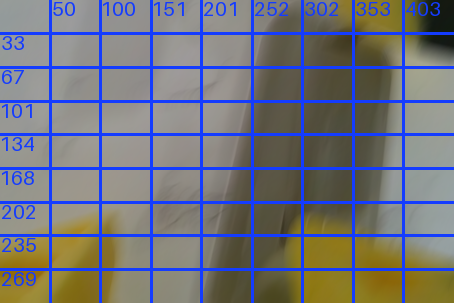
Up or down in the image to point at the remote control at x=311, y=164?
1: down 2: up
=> 2
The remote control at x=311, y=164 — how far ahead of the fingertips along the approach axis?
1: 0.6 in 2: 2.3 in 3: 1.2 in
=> 1
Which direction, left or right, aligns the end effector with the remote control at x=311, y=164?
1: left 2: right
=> 2
